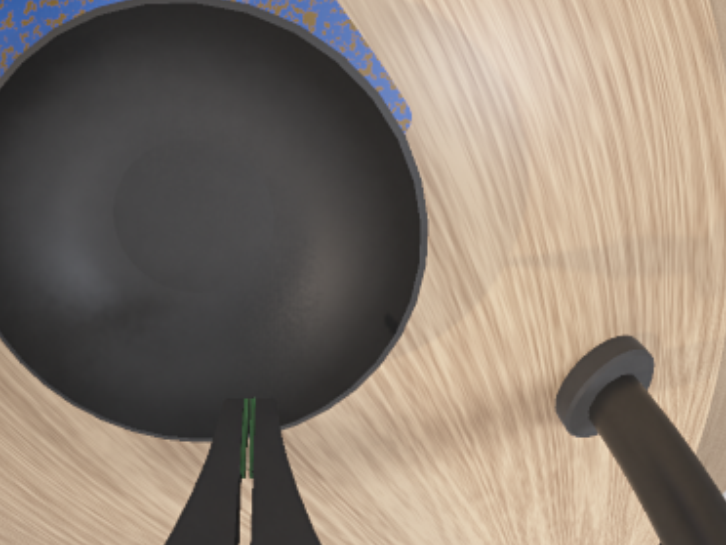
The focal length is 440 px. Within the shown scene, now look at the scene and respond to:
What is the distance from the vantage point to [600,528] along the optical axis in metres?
0.495

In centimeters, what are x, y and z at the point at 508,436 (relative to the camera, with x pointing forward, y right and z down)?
(32.5, 12.1, 12.9)

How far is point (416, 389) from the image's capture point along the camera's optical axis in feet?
0.914

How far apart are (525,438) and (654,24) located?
12.28 inches

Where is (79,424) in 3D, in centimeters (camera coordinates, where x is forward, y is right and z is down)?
(24.9, -19.6, 11.1)

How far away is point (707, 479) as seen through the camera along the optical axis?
0.640ft

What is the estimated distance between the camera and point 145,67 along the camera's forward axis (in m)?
0.145

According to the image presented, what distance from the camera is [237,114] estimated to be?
174 mm

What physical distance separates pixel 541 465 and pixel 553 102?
1.025ft

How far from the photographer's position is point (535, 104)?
205mm

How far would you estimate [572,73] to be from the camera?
0.656ft

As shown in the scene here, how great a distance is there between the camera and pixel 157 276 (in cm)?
20.4

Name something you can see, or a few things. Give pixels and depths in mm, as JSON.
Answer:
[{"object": "bowl", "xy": [190, 215], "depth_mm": 193}]
